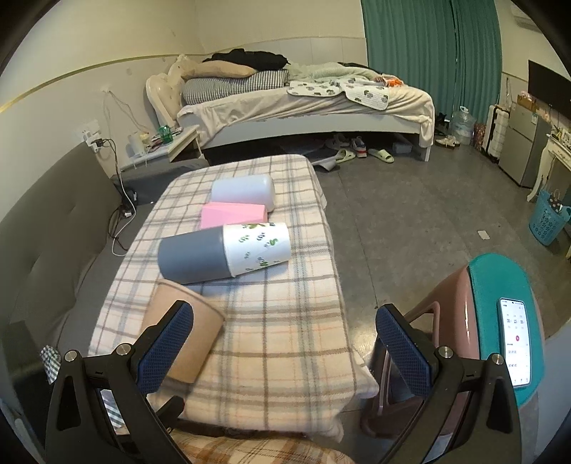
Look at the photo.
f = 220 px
Compare the depth of the cup at pixel (203, 326) and the white cylinder at pixel (245, 191). Which is farther?
1: the cup
2: the white cylinder
2: the white cylinder
How far into the scene is the spot at pixel (136, 113), counting from the camera?
1: 26.4 inches
2: 42.5 inches
2: 42.5 inches
How far off is the pink box at pixel (233, 214) from whoever took this picture?
1: 12.5 inches
2: 6.0 inches
3: 2.9 inches
1: 12.5 inches
How far away from the viewer does the bed at pixel (303, 103) sit?
1: 221.8 inches
2: 50.9 inches
3: 463.1 inches
4: 106.2 inches
2: 50.9 inches
which one is more distant the spot at pixel (429, 164) or the spot at pixel (248, 276)
1: the spot at pixel (429, 164)
2: the spot at pixel (248, 276)
1: the spot at pixel (429, 164)
Distance between the spot at pixel (136, 113) and the cup at pixel (203, 326) please
1: 63.6 inches
2: 34.9 inches
1: 63.6 inches
